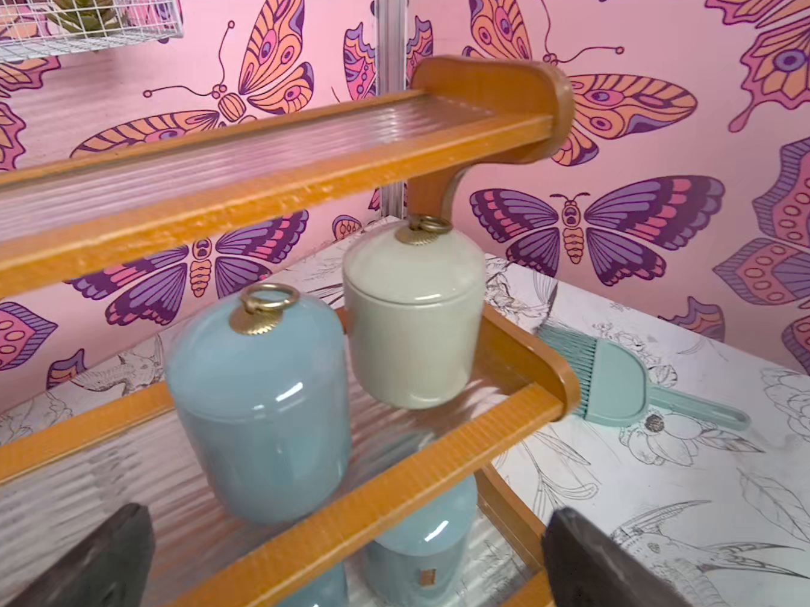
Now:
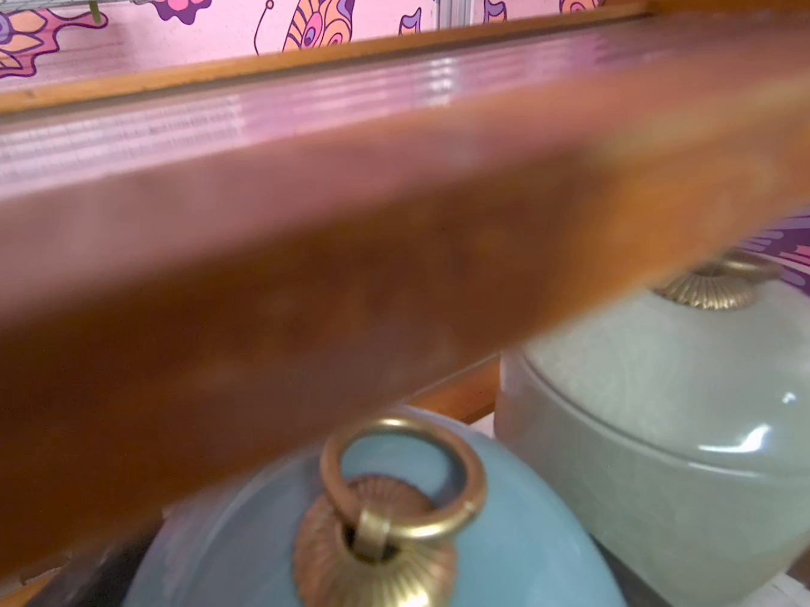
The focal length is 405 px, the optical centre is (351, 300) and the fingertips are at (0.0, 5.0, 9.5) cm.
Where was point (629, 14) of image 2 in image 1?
[416, 95]
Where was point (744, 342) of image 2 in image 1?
[420, 257]
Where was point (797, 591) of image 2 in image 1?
[493, 391]
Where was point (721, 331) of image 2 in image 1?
[413, 253]
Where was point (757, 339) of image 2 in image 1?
[426, 256]
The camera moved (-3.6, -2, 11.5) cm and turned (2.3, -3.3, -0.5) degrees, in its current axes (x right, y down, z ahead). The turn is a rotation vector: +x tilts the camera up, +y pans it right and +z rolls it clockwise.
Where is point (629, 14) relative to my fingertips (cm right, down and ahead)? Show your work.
Match in image 1: (416, 95)
Lens distortion: small
With the camera's turn undone = (416, 95) rotated by (-2.3, 3.3, 0.5) degrees = (440, 114)
Shift in x = 440 - 629 = -189 px
Pixels from centre = 440 - 351 = 89 px
Depth = (focal length * move right - pixels from centre * move ahead) / shift = (405 * (-3.6) - 89 * 11.5) / (-189) = (-1458 - 1023.5) / (-189) = -2481.5 / (-189) = 13.1 cm
Right of the camera ≈ 9.1 cm
Down from the camera ≈ -8.7 cm
From the fingertips = (right, down, depth) - fingertips = (9.1, -8.7, 13.1) - (0.0, 5.0, 9.5) = (9.1, -13.7, 3.6) cm
Between the fingers? no
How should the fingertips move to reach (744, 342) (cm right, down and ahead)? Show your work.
Match in image 1: (420, 257)
Lens distortion: small
With the camera's turn undone = (420, 257) rotated by (-2.3, 3.3, 0.5) degrees = (444, 274)
Shift in x = 444 - 744 = -300 px
Pixels from centre = 444 - 351 = 93 px
Depth = (focal length * move right - pixels from centre * move ahead) / shift = (405 * (-3.6) - 93 * 11.5) / (-300) = (-1458 - 1069.5) / (-300) = -2527.5 / (-300) = 8.4 cm
Right of the camera = (x - centre x) * depth / focal length = (744 - 351) * 8.4 / 405 = 8.2 cm
Down from the camera = (y - centre y) * depth / focal length = (342 - 300) * 8.4 / 405 = 0.9 cm
From the fingertips = (right, down, depth) - fingertips = (8.2, 0.9, 8.4) - (0.0, 5.0, 9.5) = (8.2, -4.1, -1.1) cm
Between the fingers? no
